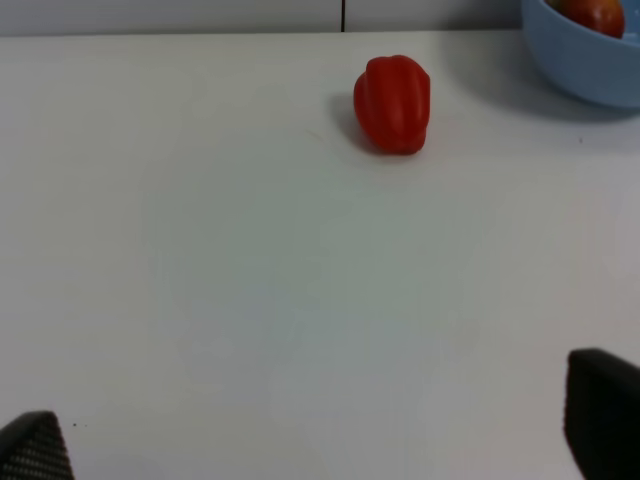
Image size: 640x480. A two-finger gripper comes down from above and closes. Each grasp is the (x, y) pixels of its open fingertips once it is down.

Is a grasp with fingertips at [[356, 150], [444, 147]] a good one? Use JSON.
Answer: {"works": false, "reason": "slips"}

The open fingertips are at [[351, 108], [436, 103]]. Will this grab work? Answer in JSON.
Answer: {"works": true}

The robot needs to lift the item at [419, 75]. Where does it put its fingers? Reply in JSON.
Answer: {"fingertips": [[342, 100], [439, 104]]}

